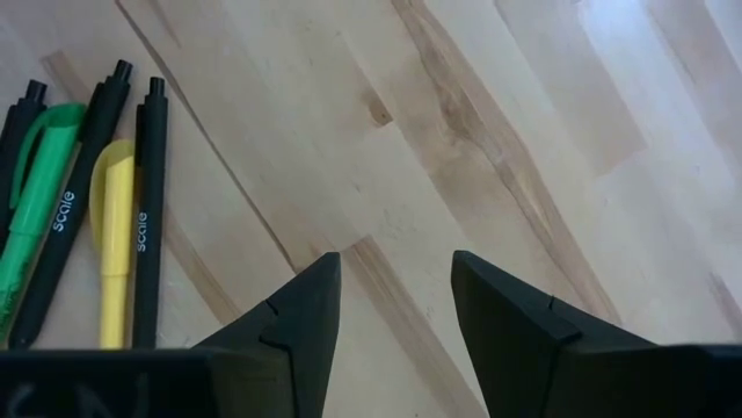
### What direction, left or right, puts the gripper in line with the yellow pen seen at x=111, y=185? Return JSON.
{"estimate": "left"}

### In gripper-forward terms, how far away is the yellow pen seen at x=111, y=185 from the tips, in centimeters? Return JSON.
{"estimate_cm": 6.8}

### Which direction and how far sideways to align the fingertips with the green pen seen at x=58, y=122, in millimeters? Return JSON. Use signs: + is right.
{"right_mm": -151}

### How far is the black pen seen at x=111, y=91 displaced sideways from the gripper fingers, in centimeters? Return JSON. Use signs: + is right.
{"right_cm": -13.1}

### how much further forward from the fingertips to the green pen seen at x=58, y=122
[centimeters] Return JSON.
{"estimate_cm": 7.6}

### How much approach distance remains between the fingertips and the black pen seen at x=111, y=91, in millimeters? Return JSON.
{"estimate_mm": 87}

